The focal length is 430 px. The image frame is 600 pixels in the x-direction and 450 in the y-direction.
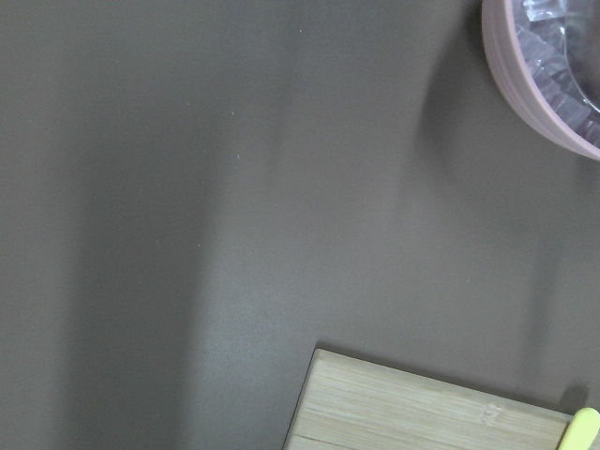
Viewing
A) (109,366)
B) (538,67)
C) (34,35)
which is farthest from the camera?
(109,366)

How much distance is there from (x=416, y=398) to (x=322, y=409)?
0.239ft

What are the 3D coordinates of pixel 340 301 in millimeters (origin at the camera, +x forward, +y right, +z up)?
(330, 30, -59)

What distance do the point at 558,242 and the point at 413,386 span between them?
157 millimetres

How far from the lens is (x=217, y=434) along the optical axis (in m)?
0.339

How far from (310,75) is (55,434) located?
33.3 centimetres

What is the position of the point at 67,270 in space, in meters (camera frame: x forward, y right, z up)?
(0.317, -0.170, -0.034)

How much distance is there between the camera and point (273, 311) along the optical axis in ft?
1.079

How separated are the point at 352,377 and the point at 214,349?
0.107m

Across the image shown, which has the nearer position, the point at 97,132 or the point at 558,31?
the point at 558,31

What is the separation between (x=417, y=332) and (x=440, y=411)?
64 millimetres

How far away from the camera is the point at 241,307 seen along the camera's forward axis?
1.073 ft

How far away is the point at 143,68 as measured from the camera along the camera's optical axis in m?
0.301

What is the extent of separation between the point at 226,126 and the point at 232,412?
21.8cm

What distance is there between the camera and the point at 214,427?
33.8 centimetres

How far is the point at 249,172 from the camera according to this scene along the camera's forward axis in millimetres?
314

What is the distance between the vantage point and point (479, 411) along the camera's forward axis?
339 mm

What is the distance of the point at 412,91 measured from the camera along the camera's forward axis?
0.313m

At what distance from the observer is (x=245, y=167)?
12.35 inches

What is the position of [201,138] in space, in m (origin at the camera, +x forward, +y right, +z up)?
(0.309, -0.071, 0.061)

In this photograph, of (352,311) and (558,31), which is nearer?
(558,31)

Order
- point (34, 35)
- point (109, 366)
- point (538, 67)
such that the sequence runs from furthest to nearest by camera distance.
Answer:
point (109, 366) → point (34, 35) → point (538, 67)
